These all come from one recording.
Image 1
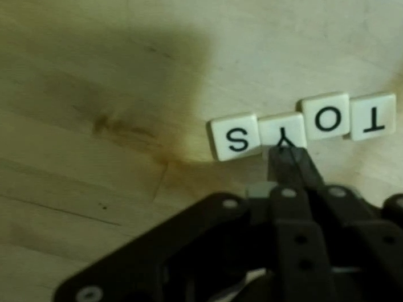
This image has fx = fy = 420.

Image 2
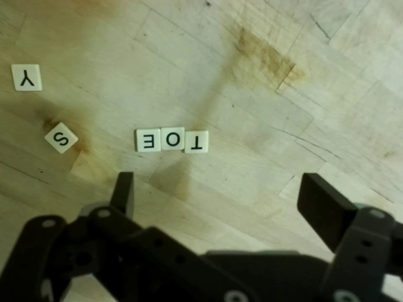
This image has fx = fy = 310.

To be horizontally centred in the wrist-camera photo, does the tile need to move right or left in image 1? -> Left.
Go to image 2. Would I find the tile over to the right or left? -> Left.
